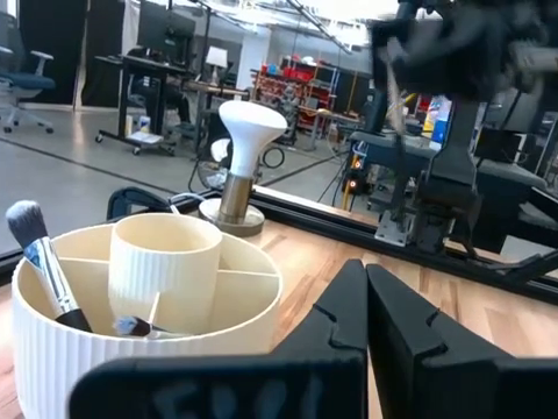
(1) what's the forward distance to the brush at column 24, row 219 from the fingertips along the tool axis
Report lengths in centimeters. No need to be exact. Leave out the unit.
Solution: 9
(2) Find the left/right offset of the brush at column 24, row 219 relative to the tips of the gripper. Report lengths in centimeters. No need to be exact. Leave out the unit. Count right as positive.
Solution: -18
